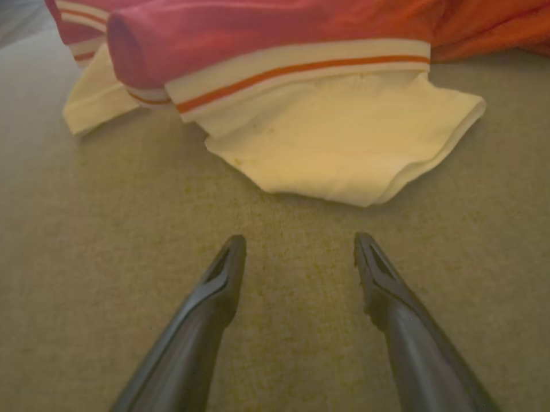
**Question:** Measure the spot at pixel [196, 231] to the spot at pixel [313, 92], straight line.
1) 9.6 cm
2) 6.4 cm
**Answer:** 1)

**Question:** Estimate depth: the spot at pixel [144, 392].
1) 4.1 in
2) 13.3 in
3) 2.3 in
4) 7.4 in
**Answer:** 3)

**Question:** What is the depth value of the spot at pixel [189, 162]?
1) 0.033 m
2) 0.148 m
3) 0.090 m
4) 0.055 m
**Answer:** 2)

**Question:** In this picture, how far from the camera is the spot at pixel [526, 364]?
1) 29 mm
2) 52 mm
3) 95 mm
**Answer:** 3)

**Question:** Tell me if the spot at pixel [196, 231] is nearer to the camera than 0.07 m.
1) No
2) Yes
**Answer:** 1)

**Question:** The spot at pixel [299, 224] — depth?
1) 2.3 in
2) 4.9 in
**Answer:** 2)

